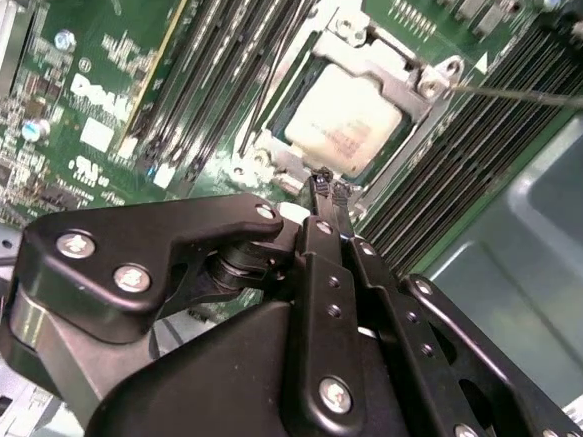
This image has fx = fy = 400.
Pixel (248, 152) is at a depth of 7.4 inches.
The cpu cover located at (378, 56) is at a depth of 6.6 inches.
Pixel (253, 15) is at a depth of 6.4 inches.
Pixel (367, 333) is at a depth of 3.9 inches.
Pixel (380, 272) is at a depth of 4.7 inches.
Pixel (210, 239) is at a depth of 3.8 inches.
